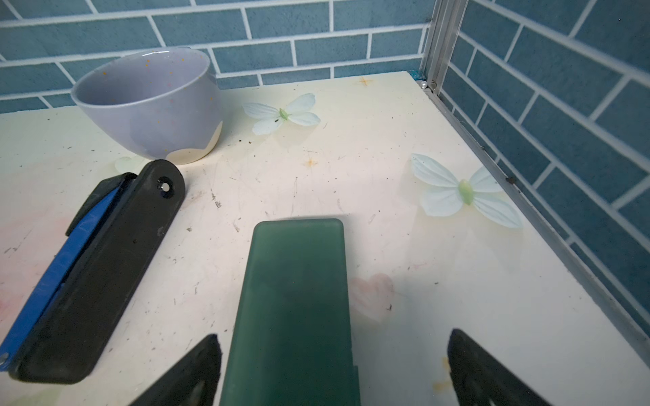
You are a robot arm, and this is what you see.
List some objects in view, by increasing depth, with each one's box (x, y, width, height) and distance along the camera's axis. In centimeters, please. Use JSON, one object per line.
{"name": "green rectangular box", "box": [220, 219, 140, 187], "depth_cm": 12.5}
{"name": "black and blue folding tool", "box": [0, 160, 185, 224], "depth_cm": 13.1}
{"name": "lavender ceramic bowl", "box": [71, 48, 152, 116], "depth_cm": 19.2}

